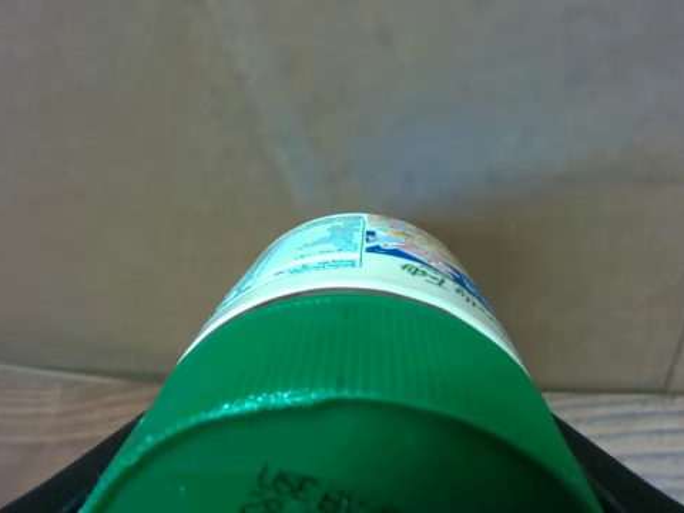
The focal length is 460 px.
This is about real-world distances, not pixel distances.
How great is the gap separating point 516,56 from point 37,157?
0.606 feet

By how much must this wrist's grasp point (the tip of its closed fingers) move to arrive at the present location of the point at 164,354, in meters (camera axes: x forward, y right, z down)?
(0.199, -0.114, 0.027)

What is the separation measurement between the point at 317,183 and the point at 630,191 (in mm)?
106

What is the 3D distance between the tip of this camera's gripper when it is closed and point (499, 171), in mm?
98

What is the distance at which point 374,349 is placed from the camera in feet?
0.202

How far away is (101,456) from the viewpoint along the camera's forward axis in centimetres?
6.9

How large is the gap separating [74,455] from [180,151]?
234 mm

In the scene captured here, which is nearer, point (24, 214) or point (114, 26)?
point (114, 26)

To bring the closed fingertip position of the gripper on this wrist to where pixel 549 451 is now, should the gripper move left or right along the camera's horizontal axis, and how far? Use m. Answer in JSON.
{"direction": "right", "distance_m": 0.024}

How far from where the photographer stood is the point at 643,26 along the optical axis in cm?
11.2

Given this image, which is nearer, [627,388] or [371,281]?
[371,281]

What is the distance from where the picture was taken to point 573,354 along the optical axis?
0.211 meters

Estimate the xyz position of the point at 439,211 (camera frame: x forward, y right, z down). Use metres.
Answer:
(0.169, 0.036, -0.017)

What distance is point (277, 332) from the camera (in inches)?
2.64

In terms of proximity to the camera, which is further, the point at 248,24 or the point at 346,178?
the point at 346,178

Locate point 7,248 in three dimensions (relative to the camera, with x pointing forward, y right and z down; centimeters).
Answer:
(24.2, -17.3, -0.4)

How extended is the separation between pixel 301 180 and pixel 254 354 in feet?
0.383

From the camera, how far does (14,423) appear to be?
0.334 meters

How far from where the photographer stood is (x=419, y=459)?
51 millimetres

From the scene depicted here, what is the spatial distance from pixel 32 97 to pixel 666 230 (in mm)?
229

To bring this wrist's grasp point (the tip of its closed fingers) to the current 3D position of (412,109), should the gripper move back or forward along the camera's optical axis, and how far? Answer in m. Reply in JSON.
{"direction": "forward", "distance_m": 0.047}

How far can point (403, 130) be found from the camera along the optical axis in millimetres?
148

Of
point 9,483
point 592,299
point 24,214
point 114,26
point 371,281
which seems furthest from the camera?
point 9,483

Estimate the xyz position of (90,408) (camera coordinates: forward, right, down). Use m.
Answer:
(0.322, -0.173, 0.105)

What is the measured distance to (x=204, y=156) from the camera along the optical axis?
0.569 ft

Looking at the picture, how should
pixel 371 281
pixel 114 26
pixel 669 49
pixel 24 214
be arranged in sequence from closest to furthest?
pixel 371 281
pixel 669 49
pixel 114 26
pixel 24 214

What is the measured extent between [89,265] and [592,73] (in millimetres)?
235
